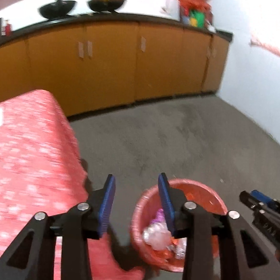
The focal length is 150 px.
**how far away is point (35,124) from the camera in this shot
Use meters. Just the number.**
0.236

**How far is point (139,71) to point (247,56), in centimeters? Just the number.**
123.7

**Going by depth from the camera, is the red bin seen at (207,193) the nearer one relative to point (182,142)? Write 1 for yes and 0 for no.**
1

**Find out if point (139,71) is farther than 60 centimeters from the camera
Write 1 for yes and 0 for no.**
1

